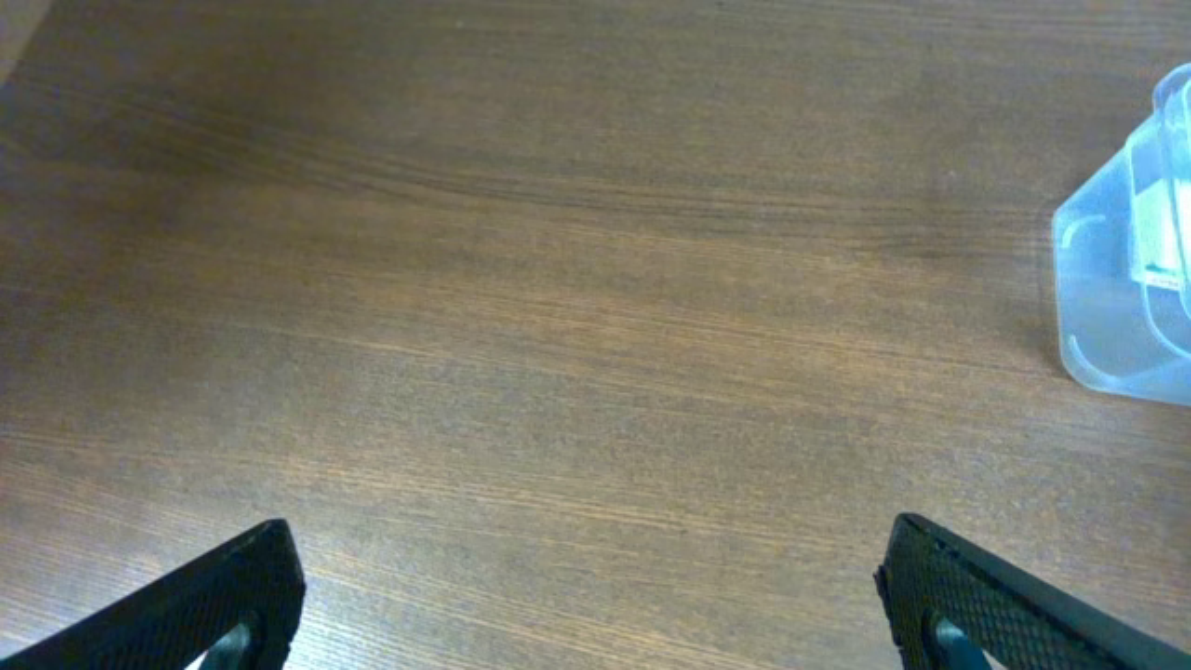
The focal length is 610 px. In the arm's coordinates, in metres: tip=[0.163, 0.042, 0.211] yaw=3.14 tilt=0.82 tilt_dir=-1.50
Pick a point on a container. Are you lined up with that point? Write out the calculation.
Container: pixel (1126, 192)
Spot straight below the gripper: (631, 558)
Gap right in the image ≈ 0.236 m
Gap up in the image ≈ 0.160 m
Image right, in the arm's axes = (cos(yaw), sin(yaw)) = (cos(3.14), sin(3.14)) = (-1.000, 0.002)
Image up, in the arm's axes = (-sin(yaw), cos(yaw)) = (-0.002, -1.000)
Move = gap right · image right + gap up · image up = 0.236 · (-1.000, 0.002) + 0.160 · (-0.002, -1.000) = (-0.236, -0.160) m
Goal = tip + move = (0.163, 0.042) + (-0.236, -0.160) = (-0.073, -0.118) m
Distance to move = √((-0.236)² + (-0.160)²) = 0.285 m
Lined up (within 0.02 m)? 0.285 ≥ 0.02, so no
